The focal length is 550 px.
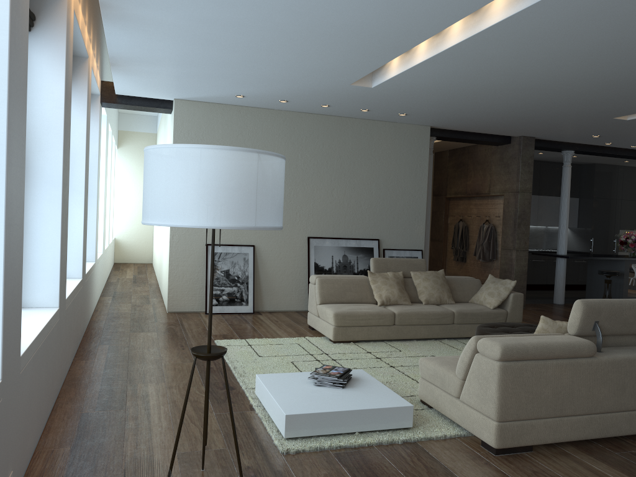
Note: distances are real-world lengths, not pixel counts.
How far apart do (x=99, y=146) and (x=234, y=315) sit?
301 centimetres

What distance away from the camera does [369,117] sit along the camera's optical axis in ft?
27.7

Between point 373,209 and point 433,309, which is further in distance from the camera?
point 373,209

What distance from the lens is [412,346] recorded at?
6209 mm

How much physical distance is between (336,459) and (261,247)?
5103 millimetres

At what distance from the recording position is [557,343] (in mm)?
3542

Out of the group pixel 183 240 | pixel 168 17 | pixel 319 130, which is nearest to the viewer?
pixel 168 17

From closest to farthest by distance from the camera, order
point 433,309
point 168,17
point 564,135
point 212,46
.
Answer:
1. point 168,17
2. point 212,46
3. point 433,309
4. point 564,135

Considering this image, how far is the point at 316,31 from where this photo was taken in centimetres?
464

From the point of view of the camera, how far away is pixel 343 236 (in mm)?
8538

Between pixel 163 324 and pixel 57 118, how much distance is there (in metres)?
3.51

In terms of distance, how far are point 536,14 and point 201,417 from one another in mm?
3787

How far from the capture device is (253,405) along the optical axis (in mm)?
4094

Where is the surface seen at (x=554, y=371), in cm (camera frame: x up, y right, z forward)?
(-85, 150, 350)

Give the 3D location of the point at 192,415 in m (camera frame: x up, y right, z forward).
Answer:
(-1.24, -0.88, 3.87)

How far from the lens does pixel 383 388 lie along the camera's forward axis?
408cm

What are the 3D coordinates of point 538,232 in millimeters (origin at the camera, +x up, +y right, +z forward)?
(143, 5366, 13386)

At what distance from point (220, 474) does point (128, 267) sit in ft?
37.5

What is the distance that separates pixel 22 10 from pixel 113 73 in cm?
411

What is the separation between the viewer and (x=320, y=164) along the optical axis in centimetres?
836

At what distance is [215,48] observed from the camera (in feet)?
17.3

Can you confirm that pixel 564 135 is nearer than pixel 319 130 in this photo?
No

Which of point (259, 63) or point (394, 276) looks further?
point (394, 276)
